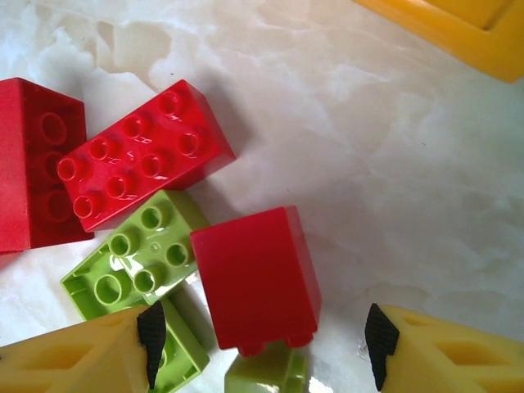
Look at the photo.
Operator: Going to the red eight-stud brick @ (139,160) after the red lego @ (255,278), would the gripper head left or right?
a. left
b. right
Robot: a
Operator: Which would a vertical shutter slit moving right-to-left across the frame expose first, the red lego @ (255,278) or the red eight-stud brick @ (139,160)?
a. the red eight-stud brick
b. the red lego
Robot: b
